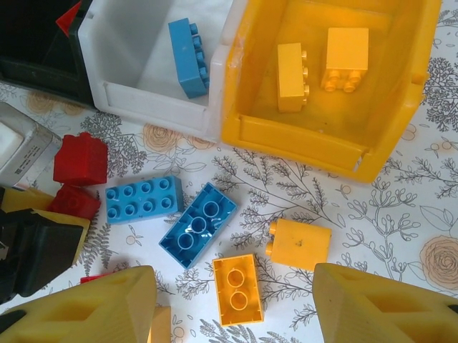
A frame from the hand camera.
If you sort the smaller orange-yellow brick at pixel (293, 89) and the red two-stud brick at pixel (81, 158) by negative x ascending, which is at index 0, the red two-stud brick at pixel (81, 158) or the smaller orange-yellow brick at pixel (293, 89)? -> the smaller orange-yellow brick
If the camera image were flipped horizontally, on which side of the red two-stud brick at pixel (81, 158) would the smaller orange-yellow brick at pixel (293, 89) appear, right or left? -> left
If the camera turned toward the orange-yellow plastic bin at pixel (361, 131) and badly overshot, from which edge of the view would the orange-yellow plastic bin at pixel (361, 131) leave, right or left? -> left
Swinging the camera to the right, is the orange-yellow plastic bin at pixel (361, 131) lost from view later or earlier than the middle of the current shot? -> later
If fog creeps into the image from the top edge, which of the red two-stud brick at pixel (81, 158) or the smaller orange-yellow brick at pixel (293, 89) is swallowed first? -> the smaller orange-yellow brick
